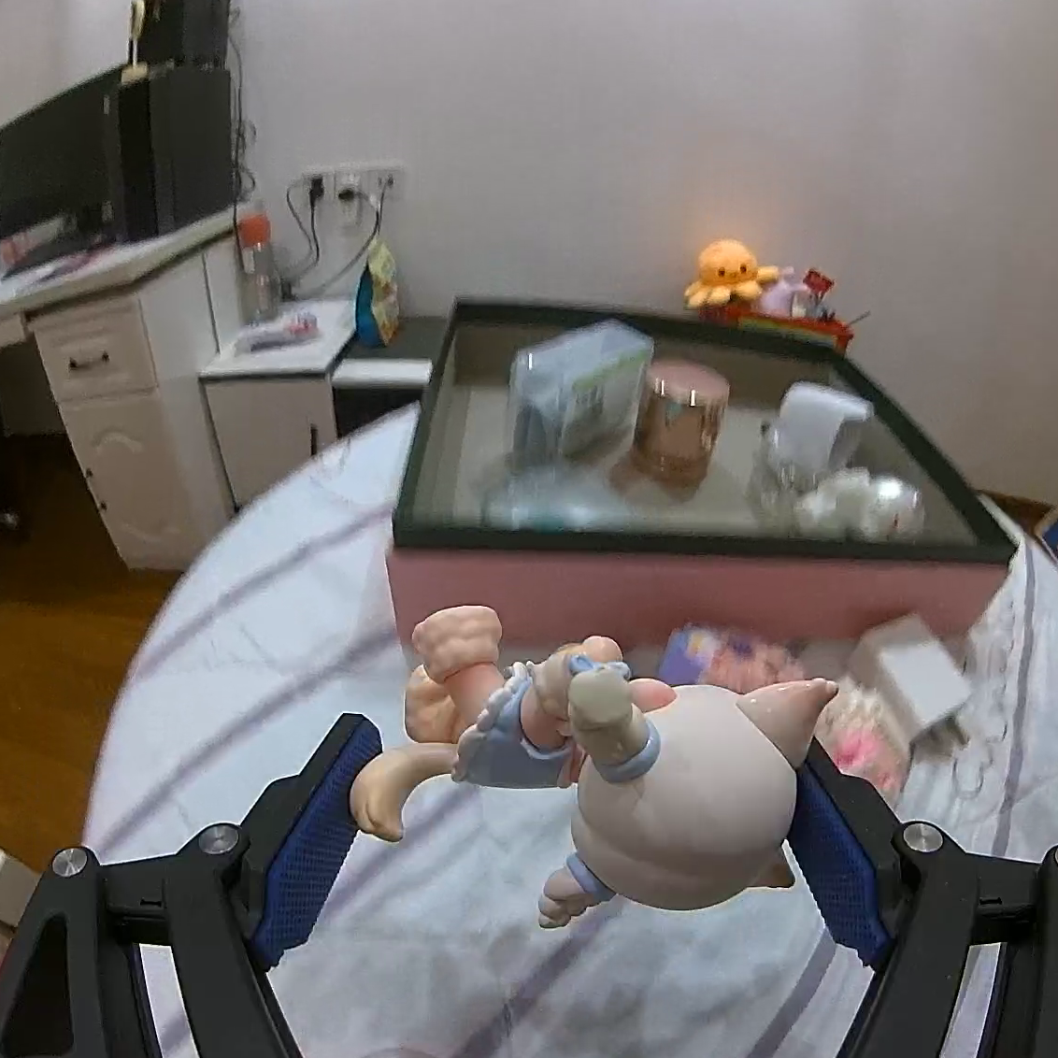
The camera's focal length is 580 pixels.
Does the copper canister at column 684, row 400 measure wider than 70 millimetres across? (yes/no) No.
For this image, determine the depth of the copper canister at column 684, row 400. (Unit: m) Approx. 0.278 metres.
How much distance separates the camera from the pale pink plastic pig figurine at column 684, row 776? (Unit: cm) Approx. 7.8 centimetres.
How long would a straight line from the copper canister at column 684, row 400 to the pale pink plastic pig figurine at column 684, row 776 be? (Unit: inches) Approx. 9.2 inches.
